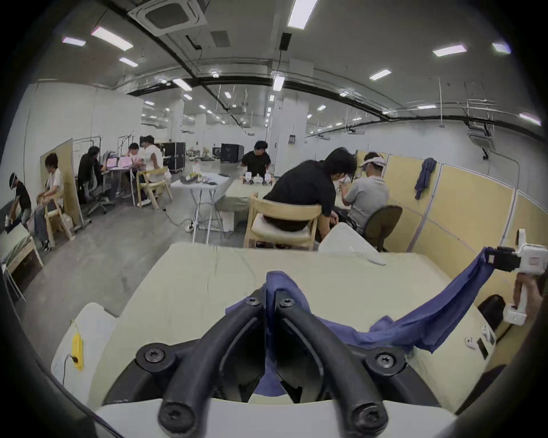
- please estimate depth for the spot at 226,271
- 708 millimeters
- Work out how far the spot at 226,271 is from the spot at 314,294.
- 409 millimeters
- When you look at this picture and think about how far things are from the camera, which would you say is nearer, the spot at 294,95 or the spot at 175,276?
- the spot at 175,276
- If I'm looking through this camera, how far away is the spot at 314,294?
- 643 millimeters
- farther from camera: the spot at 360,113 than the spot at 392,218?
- yes
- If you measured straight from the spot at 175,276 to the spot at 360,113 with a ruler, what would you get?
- 9041 millimeters
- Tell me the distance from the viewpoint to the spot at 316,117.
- 6590 millimeters
